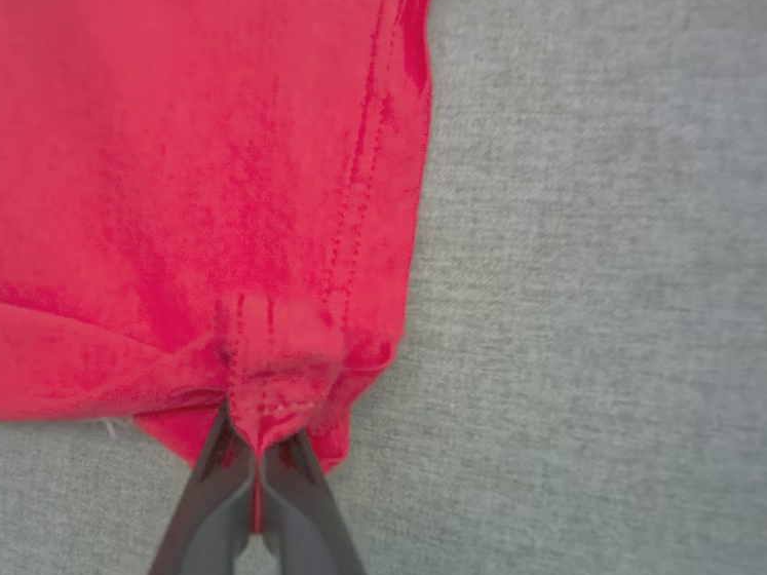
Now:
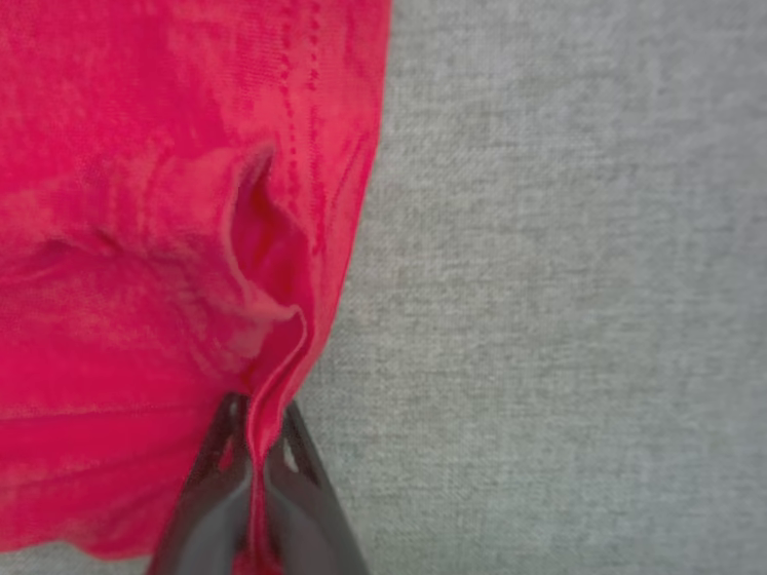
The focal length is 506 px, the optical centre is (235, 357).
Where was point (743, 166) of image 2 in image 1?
out of view
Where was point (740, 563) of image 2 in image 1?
out of view
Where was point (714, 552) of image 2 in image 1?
out of view
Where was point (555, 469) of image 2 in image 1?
out of view
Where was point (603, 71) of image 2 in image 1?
out of view
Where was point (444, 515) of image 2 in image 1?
out of view
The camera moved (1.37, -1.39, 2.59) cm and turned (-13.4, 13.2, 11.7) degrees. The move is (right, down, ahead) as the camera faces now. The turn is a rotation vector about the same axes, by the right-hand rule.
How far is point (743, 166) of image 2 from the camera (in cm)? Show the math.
Same point in image 1: out of view, so can't triangulate
Depth by eye ≈ 8.5 cm
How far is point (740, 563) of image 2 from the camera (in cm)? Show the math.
Same point in image 1: out of view, so can't triangulate
Depth by eye ≈ 10.0 cm
